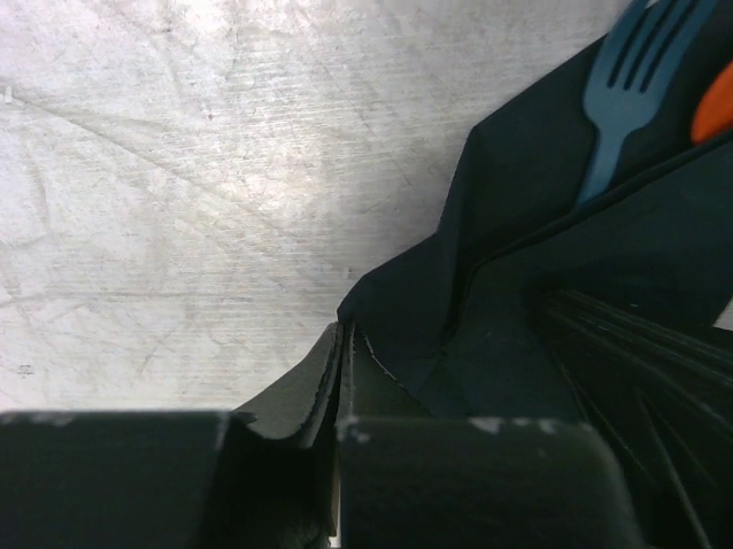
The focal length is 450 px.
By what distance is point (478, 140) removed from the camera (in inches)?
5.61

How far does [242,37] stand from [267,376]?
13.3 cm

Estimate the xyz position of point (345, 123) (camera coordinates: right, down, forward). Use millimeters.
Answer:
(-7, -48, 145)

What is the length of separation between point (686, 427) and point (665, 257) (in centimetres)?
5.7

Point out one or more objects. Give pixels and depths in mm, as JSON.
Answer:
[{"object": "paper napkin", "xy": [516, 276], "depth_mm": 157}]

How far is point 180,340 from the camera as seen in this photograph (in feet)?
0.635

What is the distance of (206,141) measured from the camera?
0.151m

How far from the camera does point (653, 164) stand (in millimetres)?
139

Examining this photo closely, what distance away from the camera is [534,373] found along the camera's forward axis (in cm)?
16.6

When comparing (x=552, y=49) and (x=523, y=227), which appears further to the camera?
(x=523, y=227)

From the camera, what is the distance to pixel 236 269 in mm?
174

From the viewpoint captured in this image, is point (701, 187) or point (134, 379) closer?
point (701, 187)

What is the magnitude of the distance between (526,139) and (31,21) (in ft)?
0.512

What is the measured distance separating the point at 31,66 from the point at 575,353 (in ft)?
0.645

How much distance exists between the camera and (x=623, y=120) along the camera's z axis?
0.439 ft

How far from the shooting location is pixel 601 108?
133 mm

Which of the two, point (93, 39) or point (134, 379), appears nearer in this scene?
point (93, 39)

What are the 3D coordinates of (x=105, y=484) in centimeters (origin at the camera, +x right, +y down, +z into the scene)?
(-1.8, 1.5, 3.1)
